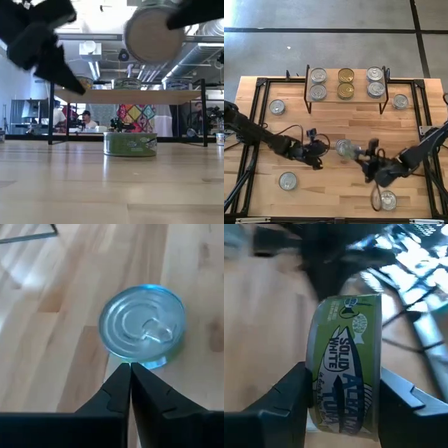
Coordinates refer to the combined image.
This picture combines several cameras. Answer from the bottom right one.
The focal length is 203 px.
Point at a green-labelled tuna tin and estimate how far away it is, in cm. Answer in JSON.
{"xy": [345, 361], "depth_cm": 8.5}
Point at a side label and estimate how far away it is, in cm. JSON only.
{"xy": [342, 349], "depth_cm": 8.7}
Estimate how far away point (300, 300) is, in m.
0.401
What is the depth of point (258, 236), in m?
0.184
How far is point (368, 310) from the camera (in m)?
0.092
